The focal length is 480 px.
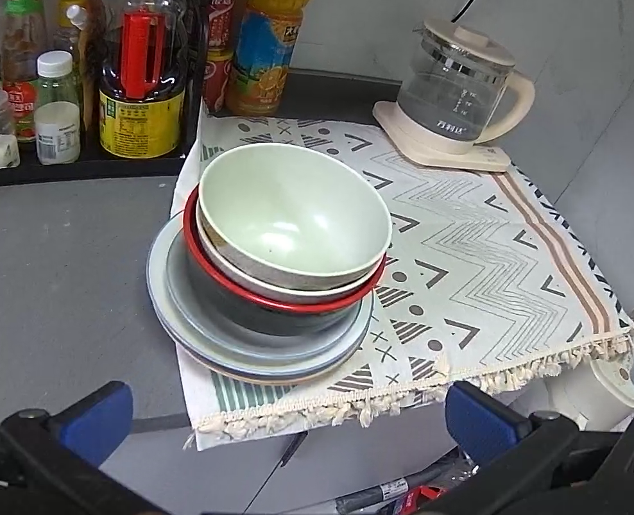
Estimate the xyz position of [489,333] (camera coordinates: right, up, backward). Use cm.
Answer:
(19.6, -8.5, -51.1)

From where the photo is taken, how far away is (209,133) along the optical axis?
0.617 meters

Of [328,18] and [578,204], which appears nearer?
[328,18]

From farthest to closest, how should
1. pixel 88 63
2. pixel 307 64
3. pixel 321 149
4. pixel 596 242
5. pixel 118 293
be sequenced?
pixel 596 242, pixel 307 64, pixel 321 149, pixel 88 63, pixel 118 293

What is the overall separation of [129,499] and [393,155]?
2.252 feet

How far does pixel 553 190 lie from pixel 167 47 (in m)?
1.203

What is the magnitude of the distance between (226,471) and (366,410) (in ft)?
0.763

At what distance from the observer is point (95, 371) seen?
35.9cm

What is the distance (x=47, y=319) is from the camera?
37.6cm

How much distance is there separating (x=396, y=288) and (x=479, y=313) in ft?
0.350

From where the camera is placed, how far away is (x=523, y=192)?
2.482 ft

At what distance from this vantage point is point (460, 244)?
602mm

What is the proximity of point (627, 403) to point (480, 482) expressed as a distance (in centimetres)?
108.1

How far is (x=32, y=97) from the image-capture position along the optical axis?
0.449 meters

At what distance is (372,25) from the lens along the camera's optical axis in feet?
2.354

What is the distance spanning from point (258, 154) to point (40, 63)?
26.3 cm

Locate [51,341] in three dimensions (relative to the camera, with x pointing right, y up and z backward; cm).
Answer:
(-23.0, -7.2, -36.3)

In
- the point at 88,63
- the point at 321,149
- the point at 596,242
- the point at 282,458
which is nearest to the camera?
the point at 88,63

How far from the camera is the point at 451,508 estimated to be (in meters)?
0.064

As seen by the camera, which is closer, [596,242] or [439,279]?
[439,279]

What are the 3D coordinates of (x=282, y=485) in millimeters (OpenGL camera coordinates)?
(-51, -358, -689)

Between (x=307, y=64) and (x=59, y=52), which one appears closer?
(x=59, y=52)

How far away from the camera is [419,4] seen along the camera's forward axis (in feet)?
2.330
